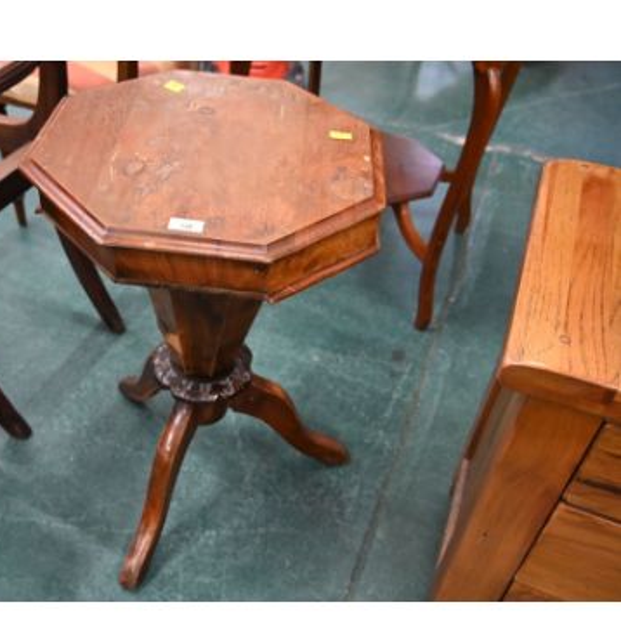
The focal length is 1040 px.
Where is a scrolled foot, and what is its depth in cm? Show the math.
Location: (287, 420)
Edges: (243, 389), (342, 464)
Apparent span = sqrt((342 - 243)^2 + (464 - 389)^2) = 124 px
True span ≈ 20.3 cm
Depth = focal length * true span / apparent span = 1040 * 20.3 / 124 = 170.3 cm
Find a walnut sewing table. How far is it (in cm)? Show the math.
Location: (210, 235)
Edges: (141, 578), (210, 75)
Apparent span = sqrt((210 - 141)^2 + (578 - 75)^2) = 508 px
True span ≈ 65.2 cm
Depth = focal length * true span / apparent span = 1040 * 65.2 / 508 = 133.5 cm
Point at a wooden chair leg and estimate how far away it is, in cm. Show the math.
Location: (464, 177)
Edges: (415, 323), (498, 66)
Apparent span = sqrt((498 - 415)^2 + (323 - 66)^2) = 270 px
True span ≈ 47.6 cm
Depth = focal length * true span / apparent span = 1040 * 47.6 / 270 = 183.3 cm
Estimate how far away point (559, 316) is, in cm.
113.5
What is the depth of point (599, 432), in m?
1.144
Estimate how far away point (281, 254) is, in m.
1.222
